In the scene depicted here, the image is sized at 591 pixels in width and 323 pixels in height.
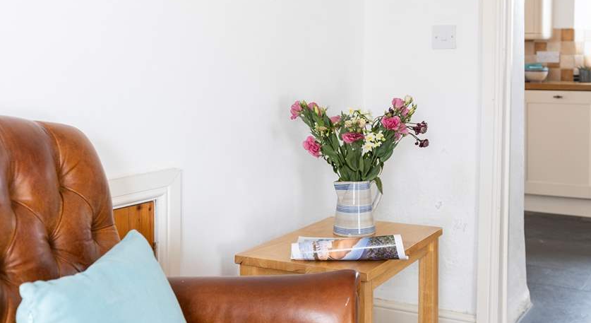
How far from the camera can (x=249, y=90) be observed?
2.55m

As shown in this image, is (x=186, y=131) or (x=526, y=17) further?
(x=526, y=17)

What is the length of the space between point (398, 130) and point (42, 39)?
1.08 meters

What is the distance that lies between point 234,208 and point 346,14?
3.14 feet

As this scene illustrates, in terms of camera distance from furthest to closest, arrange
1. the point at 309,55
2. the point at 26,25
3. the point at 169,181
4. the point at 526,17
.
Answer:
the point at 526,17, the point at 309,55, the point at 169,181, the point at 26,25

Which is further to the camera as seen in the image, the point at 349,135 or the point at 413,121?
the point at 413,121

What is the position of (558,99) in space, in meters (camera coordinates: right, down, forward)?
(1.77, -0.42, 5.31)

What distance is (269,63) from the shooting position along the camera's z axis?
2.63m

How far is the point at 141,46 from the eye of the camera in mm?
2112

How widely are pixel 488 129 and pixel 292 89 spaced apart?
2.39 feet

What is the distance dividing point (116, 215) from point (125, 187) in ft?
0.24

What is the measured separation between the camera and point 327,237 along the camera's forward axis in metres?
2.49

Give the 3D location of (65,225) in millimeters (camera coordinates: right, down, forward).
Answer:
(-437, 123, 1548)

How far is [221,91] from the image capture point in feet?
7.93

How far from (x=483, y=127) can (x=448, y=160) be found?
0.20 m

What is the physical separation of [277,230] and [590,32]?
4222 mm

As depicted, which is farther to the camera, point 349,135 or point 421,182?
point 421,182

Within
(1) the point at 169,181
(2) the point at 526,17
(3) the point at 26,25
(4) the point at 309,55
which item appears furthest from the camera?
(2) the point at 526,17

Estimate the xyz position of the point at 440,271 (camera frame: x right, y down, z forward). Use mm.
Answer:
(563, 426, 3064)

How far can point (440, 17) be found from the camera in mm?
2969

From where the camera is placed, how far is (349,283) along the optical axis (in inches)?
62.7

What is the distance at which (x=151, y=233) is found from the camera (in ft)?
7.20

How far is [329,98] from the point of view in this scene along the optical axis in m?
2.97
